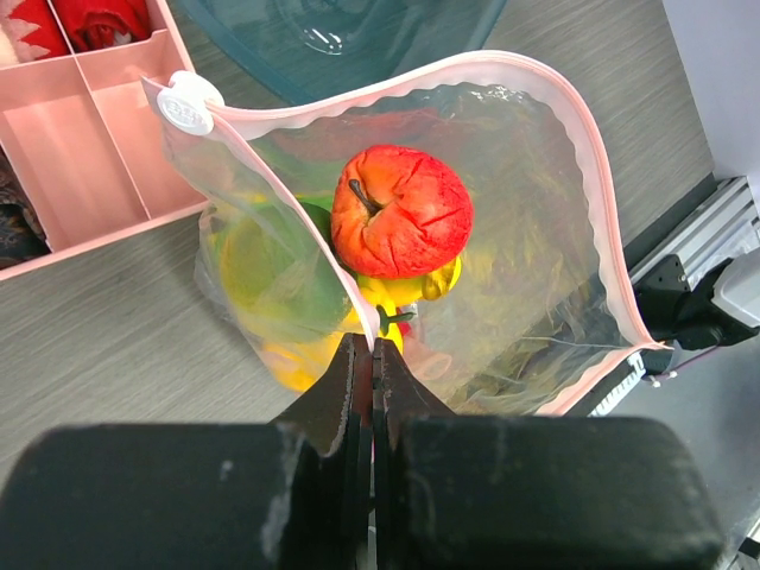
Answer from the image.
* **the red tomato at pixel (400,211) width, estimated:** 6.5 cm
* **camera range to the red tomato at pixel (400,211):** 20.6 cm
